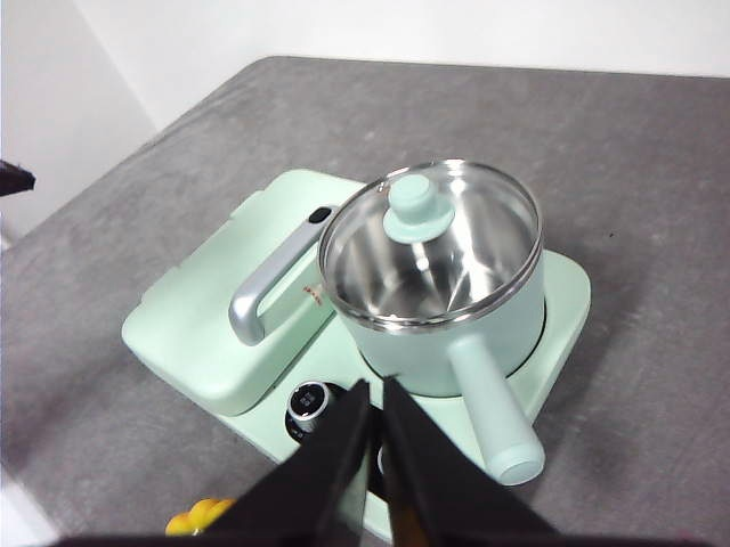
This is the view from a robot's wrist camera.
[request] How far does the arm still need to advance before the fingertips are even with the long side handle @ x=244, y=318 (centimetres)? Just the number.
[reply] 25.2
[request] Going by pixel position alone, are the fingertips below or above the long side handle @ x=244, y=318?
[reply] Below
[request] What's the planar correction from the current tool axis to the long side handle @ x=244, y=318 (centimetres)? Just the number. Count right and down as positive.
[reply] -10.0, 10.5
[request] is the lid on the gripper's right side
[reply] Yes
